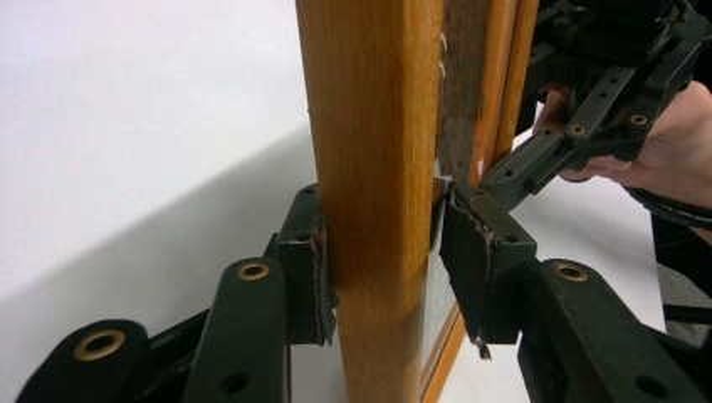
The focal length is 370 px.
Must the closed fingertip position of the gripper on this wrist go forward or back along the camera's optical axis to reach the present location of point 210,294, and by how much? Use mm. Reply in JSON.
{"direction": "forward", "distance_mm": 51}

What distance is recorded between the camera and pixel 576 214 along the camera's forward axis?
31.9cm

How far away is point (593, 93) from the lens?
16.1 cm

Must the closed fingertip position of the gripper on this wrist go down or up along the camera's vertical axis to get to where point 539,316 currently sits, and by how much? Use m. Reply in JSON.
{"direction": "down", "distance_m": 0.019}

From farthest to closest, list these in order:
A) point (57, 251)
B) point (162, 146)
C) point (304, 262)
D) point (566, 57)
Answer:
point (162, 146), point (566, 57), point (57, 251), point (304, 262)

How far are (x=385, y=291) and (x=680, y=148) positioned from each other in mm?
226

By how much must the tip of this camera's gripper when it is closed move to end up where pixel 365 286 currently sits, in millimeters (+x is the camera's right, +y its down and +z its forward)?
(-8, 18, -25)

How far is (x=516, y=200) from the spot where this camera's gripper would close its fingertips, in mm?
75

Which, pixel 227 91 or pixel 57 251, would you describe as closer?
pixel 57 251

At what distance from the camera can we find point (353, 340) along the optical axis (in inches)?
3.87

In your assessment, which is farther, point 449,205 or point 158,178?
point 158,178

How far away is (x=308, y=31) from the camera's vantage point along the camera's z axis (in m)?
0.063

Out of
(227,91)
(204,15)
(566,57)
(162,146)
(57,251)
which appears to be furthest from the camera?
(204,15)

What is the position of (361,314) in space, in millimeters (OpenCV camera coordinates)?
(1, 28, 92)

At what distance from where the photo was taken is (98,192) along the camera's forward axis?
6.96 inches

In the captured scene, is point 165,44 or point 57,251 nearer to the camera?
point 57,251

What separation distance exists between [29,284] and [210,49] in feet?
0.705

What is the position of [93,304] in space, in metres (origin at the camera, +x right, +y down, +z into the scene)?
(-0.105, 0.041, 0.144)

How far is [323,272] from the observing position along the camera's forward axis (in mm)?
79

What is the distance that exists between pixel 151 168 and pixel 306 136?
102mm

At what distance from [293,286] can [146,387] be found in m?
0.030

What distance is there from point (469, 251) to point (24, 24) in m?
0.316

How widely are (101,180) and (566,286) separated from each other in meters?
0.204

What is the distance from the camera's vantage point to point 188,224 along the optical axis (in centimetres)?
18.2

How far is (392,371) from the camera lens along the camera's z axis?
3.82 inches

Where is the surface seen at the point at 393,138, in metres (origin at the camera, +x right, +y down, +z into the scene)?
(0.007, -0.011, 0.065)

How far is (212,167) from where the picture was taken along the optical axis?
212 mm
